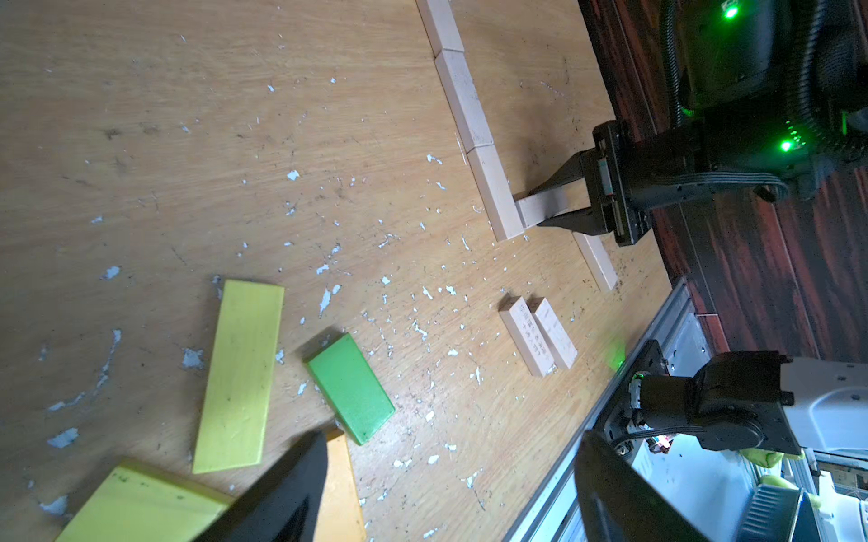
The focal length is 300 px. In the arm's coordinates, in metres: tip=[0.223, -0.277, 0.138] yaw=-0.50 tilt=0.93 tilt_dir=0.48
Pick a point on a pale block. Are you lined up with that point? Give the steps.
Pale block: at (522, 328)
Going straight down, the gripper lands at: (331, 404)
Offset right in the image ≈ 0.174 m
Offset up in the image ≈ 0.052 m
Image right, in the arm's axes = (cos(yaw), sin(yaw)) = (cos(-0.50), sin(-0.50)) = (0.878, -0.479)
Image up, in the arm's axes = (-sin(yaw), cos(yaw)) = (0.479, 0.878)
Move = offset right × image right + offset up × image up = 0.174 × (0.878, -0.479) + 0.052 × (0.479, 0.878) = (0.178, -0.038) m
Target = tip + move = (0.223, -0.277) + (0.178, -0.038) = (0.401, -0.315) m
Length of the move = √(0.178² + (-0.038)²) = 0.182 m
Lined up (within 0.02 m)? 0.182 ≥ 0.02, so no
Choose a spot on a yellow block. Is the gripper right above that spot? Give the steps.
Yellow block: at (230, 439)
Going straight down, the gripper lands at: (331, 404)
Offset right in the image ≈ -0.048 m
Offset up in the image ≈ -0.012 m
Image right, in the arm's axes = (cos(yaw), sin(yaw)) = (cos(-0.50), sin(-0.50)) = (0.878, -0.479)
Image up, in the arm's axes = (-sin(yaw), cos(yaw)) = (0.479, 0.878)
Move = offset right × image right + offset up × image up = -0.048 × (0.878, -0.479) + (-0.012) × (0.479, 0.878) = (-0.048, 0.012) m
Target = tip + move = (0.223, -0.277) + (-0.048, 0.012) = (0.175, -0.265) m
Length of the move = √((-0.048)² + 0.012²) = 0.049 m
Lined up (within 0.02 m)? 0.049 ≥ 0.02, so no
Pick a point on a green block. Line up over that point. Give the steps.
Green block: at (345, 377)
Going straight down, the gripper lands at: (331, 404)
Offset right in the image ≈ 0.007 m
Offset up in the image ≈ 0.015 m
Image right, in the arm's axes = (cos(yaw), sin(yaw)) = (cos(-0.50), sin(-0.50)) = (0.878, -0.479)
Image up, in the arm's axes = (-sin(yaw), cos(yaw)) = (0.479, 0.878)
Move = offset right × image right + offset up × image up = 0.007 × (0.878, -0.479) + 0.015 × (0.479, 0.878) = (0.013, 0.010) m
Target = tip + move = (0.223, -0.277) + (0.013, 0.010) = (0.236, -0.267) m
Length of the move = √(0.013² + 0.010²) = 0.016 m
Lined up before moving (within 0.02 m)? 0.016 < 0.02, so yes
